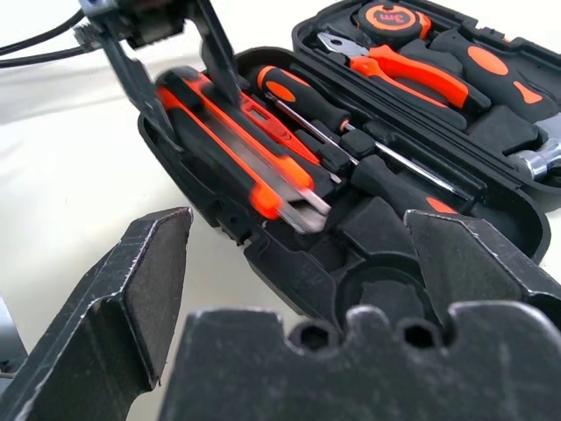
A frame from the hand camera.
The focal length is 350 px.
Verify: pixel (350, 180) has smaller depth from the camera than pixel (359, 34).
[1] No [2] Yes
=> [2] Yes
Is pixel (173, 391) more remote from the camera than pixel (335, 68)?
[1] Yes [2] No
=> [2] No
What's the distance to pixel (460, 98) from the camera position?
[1] 25.7 cm [2] 12.4 cm
=> [1] 25.7 cm
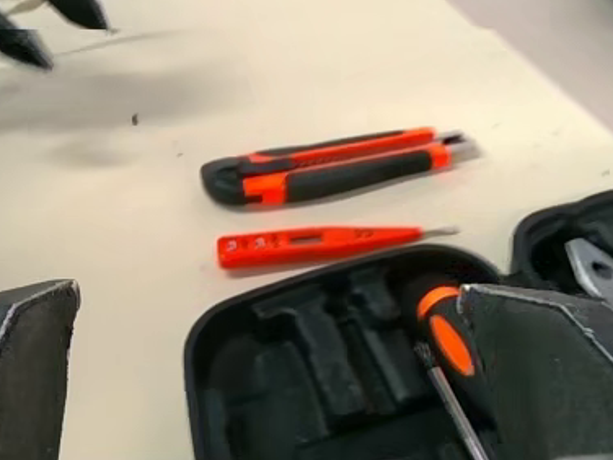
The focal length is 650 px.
Verify: pixel (209, 379) has smaller depth from the camera than pixel (54, 163).
[1] Yes [2] No
=> [1] Yes
Is pixel (480, 428) more remote from the camera than pixel (106, 201)?
[1] Yes [2] No
=> [2] No
What's the distance to pixel (119, 149) from the camera position?
[1] 116.6 cm [2] 70.0 cm [3] 194.4 cm [4] 42.0 cm
=> [4] 42.0 cm
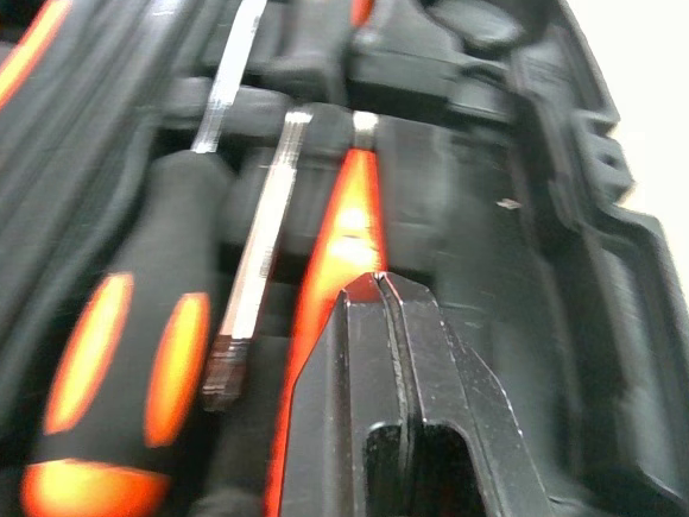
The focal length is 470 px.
Verify: pixel (65, 73) has smaller depth from the camera than pixel (16, 218).
[1] No [2] Yes
=> [1] No
Is pixel (480, 117) more remote from the camera than pixel (108, 153)?
[1] Yes [2] No
=> [1] Yes
What's the distance to pixel (621, 251) from the camera position?
[1] 26.7 cm [2] 12.2 cm
=> [2] 12.2 cm
